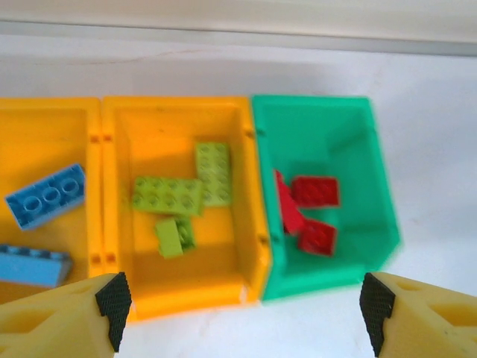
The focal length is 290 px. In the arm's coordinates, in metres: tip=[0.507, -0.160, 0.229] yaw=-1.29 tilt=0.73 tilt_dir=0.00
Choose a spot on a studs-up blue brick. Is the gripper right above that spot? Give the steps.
Studs-up blue brick: pixel (55, 194)
Where the gripper would land: (193, 265)
Error right in the image ≈ -0.124 m
Error up in the image ≈ 0.063 m
Image right, in the arm's axes = (cos(yaw), sin(yaw)) = (cos(-1.29), sin(-1.29)) = (0.277, -0.961)
Image up, in the arm's axes = (-sin(yaw), cos(yaw)) = (0.961, 0.277)
Move = error right * image right + error up * image up = -0.124 * (0.277, -0.961) + 0.063 * (0.961, 0.277) = (0.026, 0.137) m
New position = tip + move = (0.507, -0.160) + (0.026, 0.137) = (0.533, -0.023) m
Distance to move = sqrt(0.026^2 + 0.137^2) = 0.139 m
Lined up (within 0.02 m)? 0.139 >= 0.02, so no
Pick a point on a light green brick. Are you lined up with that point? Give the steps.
Light green brick: pixel (212, 156)
Where the gripper would land: (193, 265)
Error right in the image ≈ 0.014 m
Error up in the image ≈ 0.104 m
Image right, in the arm's axes = (cos(yaw), sin(yaw)) = (cos(-1.29), sin(-1.29)) = (0.277, -0.961)
Image up, in the arm's axes = (-sin(yaw), cos(yaw)) = (0.961, 0.277)
Move = error right * image right + error up * image up = 0.014 * (0.277, -0.961) + 0.104 * (0.961, 0.277) = (0.104, 0.015) m
New position = tip + move = (0.507, -0.160) + (0.104, 0.015) = (0.611, -0.145) m
Distance to move = sqrt(0.104^2 + 0.015^2) = 0.105 m
Lined up (within 0.02 m)? 0.105 >= 0.02, so no
